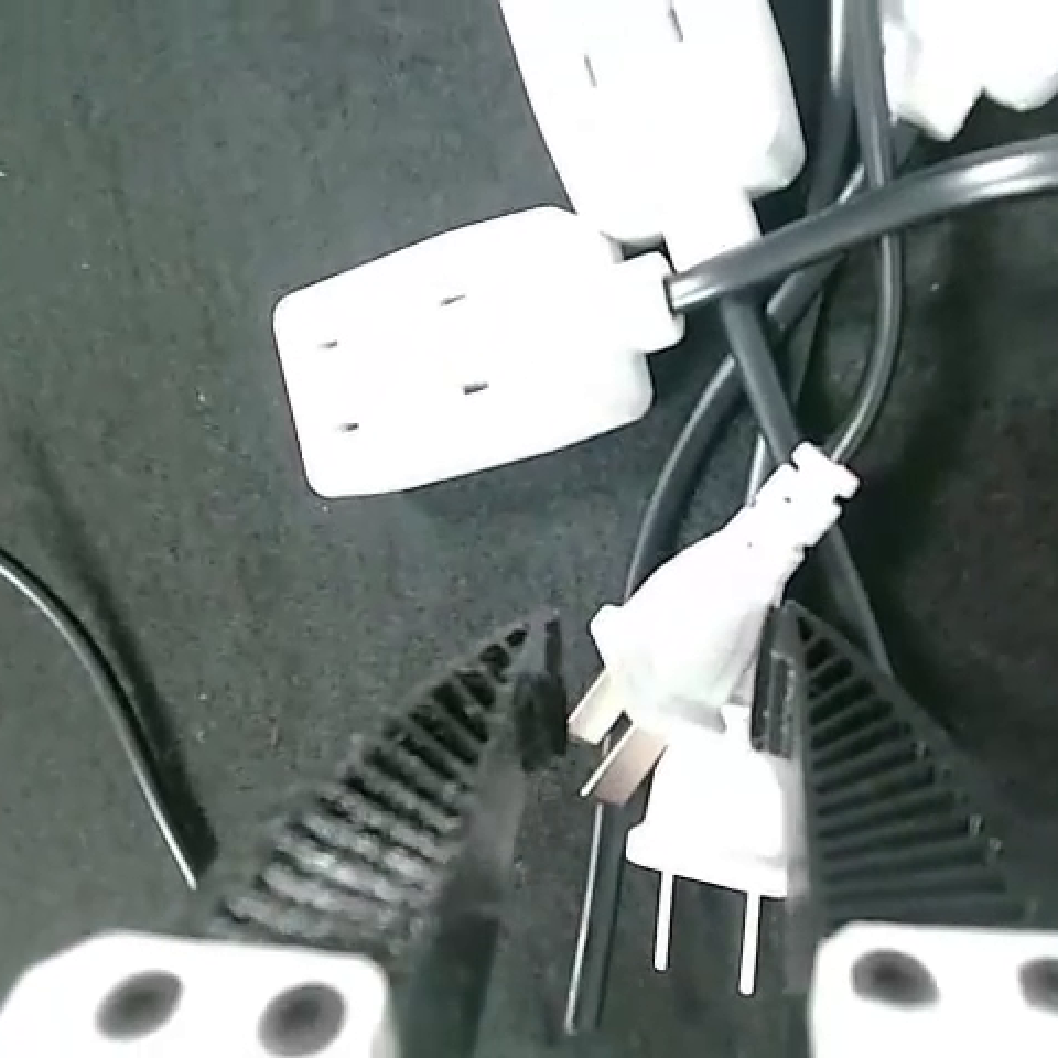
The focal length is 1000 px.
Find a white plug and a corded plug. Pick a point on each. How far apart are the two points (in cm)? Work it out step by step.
White plug: pixel (486, 347), depth ~ 12.9 cm
Corded plug: pixel (677, 649), depth ~ 12.1 cm
Gap in the image plane ~ 4.5 cm
Depth gap = 12.9 - 12.1 = 0.8 cm
Straight-line distance = sqrt(gap in the image plane**2 + depth gap**2) = sqrt(4.5**2 + 0.8**2) = 4.6 cm
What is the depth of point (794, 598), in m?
0.134
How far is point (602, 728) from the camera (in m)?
0.130
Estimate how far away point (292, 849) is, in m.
0.090
